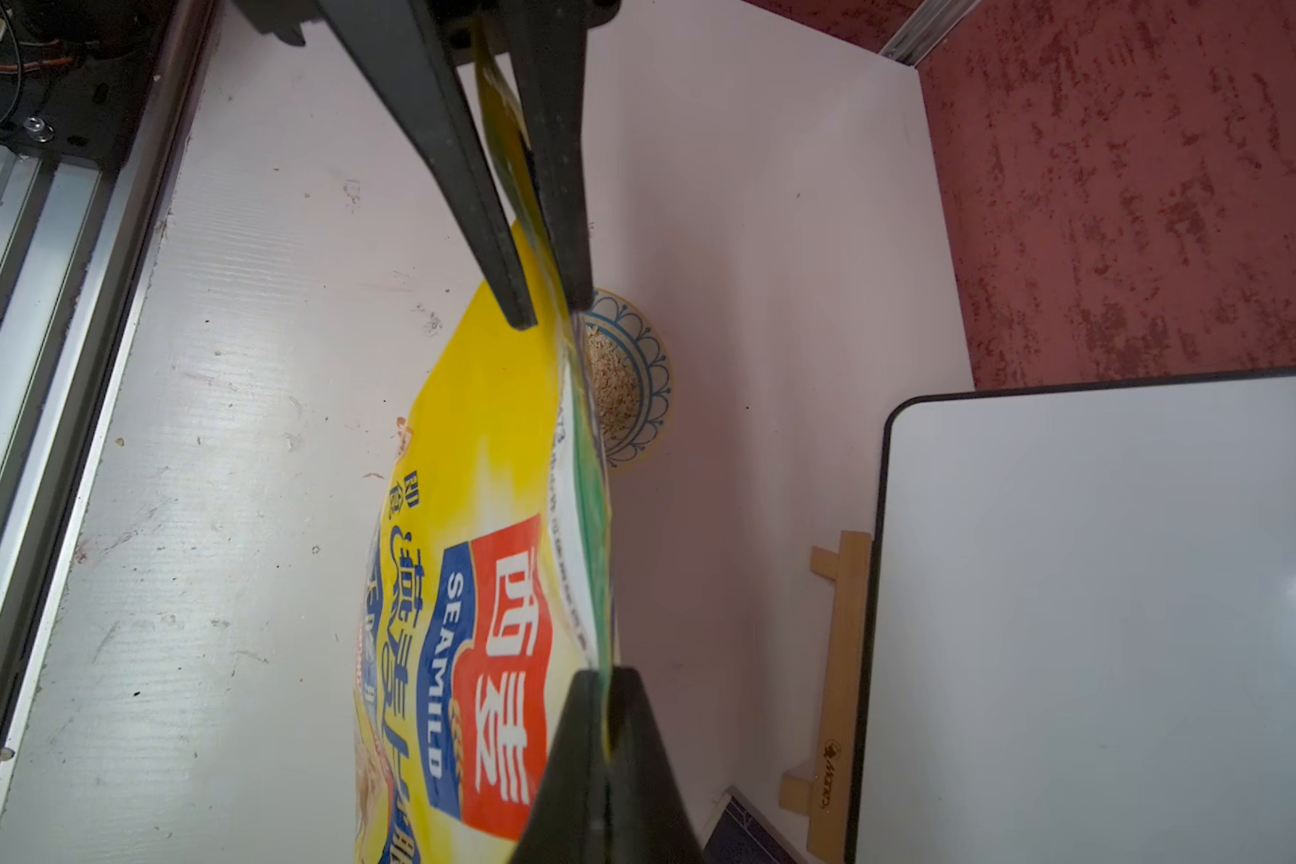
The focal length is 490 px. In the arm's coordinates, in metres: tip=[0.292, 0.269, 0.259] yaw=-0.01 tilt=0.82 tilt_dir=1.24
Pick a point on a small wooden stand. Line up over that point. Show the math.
Small wooden stand: pixel (842, 673)
Spot straight below the gripper: (603, 698)
Gap right in the image ≈ 0.235 m
Gap up in the image ≈ -0.032 m (measured in the arm's xy plane; from this camera angle, the point appears above the landing spot)
Image right, in the arm's axes = (cos(yaw), sin(yaw)) = (cos(-0.01), sin(-0.01)) = (1.000, -0.010)
Image up, in the arm's axes = (-sin(yaw), cos(yaw)) = (0.010, 1.000)
Move = gap right × image right + gap up × image up = 0.235 × (1.000, -0.010) + (-0.032) × (0.010, 1.000) = (0.235, -0.034) m
New position = tip + move = (0.292, 0.269) + (0.235, -0.034) = (0.527, 0.235) m
Length of the move = √(0.235² + (-0.034)²) = 0.237 m
Lined up before the move (within 0.02 m)? 0.237 ≥ 0.02, so no
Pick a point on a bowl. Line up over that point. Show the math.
Bowl: pixel (657, 372)
Spot straight below the gripper: (603, 698)
Gap right in the image ≈ 0.104 m
Gap up in the image ≈ 0.153 m
Image right, in the arm's axes = (cos(yaw), sin(yaw)) = (cos(-0.01), sin(-0.01)) = (1.000, -0.010)
Image up, in the arm's axes = (-sin(yaw), cos(yaw)) = (0.010, 1.000)
Move = gap right × image right + gap up × image up = 0.104 × (1.000, -0.010) + 0.153 × (0.010, 1.000) = (0.106, 0.152) m
New position = tip + move = (0.292, 0.269) + (0.106, 0.152) = (0.398, 0.421) m
Length of the move = √(0.106² + 0.152²) = 0.185 m
Lined up before the move (within 0.02 m)? 0.185 ≥ 0.02, so no
